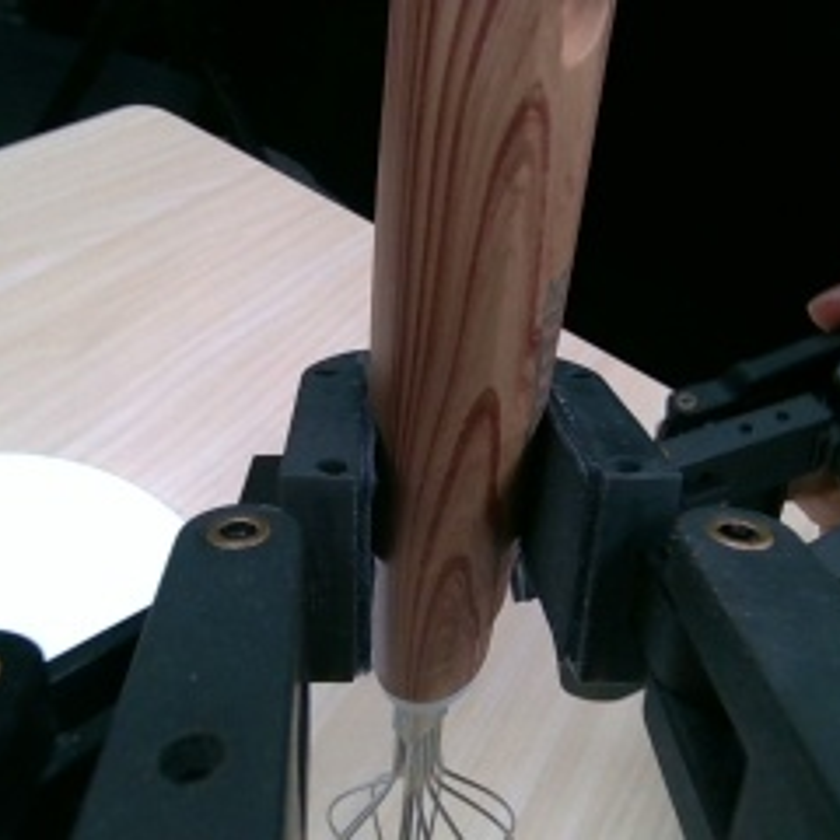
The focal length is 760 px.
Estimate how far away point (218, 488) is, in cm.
36.5
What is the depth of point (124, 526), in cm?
32.8
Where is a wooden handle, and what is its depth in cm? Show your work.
Position in the image: (477, 313)
Endpoints: (372, 339), (553, 355)
Span in pixels = √((553 − 372)² + (355 − 339)²) = 182 px
True span ≈ 2.1 cm
Distance = focal length × true span / span in pixels = 760 × 2.1 / 182 = 8.8 cm
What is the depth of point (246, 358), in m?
0.430
